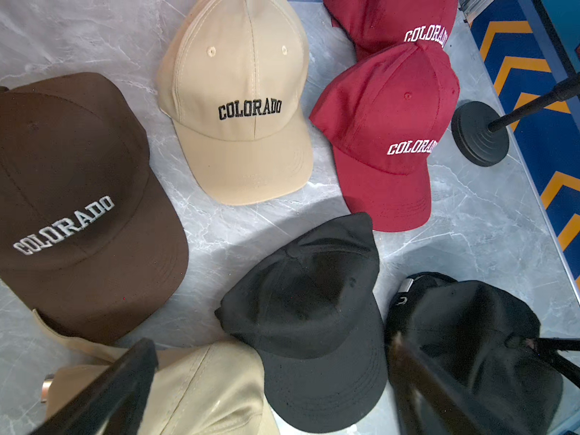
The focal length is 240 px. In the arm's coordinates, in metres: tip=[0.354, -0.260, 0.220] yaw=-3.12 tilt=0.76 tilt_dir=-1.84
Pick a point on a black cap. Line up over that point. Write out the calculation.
Black cap: at (300, 309)
Where the gripper would land: (234, 310)
Error right in the picture ≈ 0.059 m
Error up in the picture ≈ 0.001 m
Picture right, in the arm's axes = (cos(yaw), sin(yaw)) = (cos(-3.12), sin(-3.12)) = (-1.000, -0.022)
Picture up, in the arm's axes = (-sin(yaw), cos(yaw)) = (0.022, -1.000)
Move = error right · picture right + error up · picture up = 0.059 · (-1.000, -0.022) + 0.001 · (0.022, -1.000) = (-0.059, -0.002) m
New position = tip + move = (0.354, -0.260) + (-0.059, -0.002) = (0.295, -0.262) m
Length of the move = √((-0.059)² + (-0.002)²) = 0.059 m
Lined up before the move (within 0.02 m)? 0.059 ≥ 0.02, so no
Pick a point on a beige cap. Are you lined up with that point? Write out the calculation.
Beige cap: at (235, 64)
Where the gripper would land: (234, 310)
Error right in the picture ≈ -0.012 m
Error up in the picture ≈ 0.225 m
Picture right, in the arm's axes = (cos(yaw), sin(yaw)) = (cos(-3.12), sin(-3.12)) = (-1.000, -0.022)
Picture up, in the arm's axes = (-sin(yaw), cos(yaw)) = (0.022, -1.000)
Move = error right · picture right + error up · picture up = -0.012 · (-1.000, -0.022) + 0.225 · (0.022, -1.000) = (0.017, -0.225) m
New position = tip + move = (0.354, -0.260) + (0.017, -0.225) = (0.371, -0.485) m
Length of the move = √(0.017² + (-0.225)²) = 0.226 m
Lined up (within 0.02 m)? 0.226 ≥ 0.02, so no
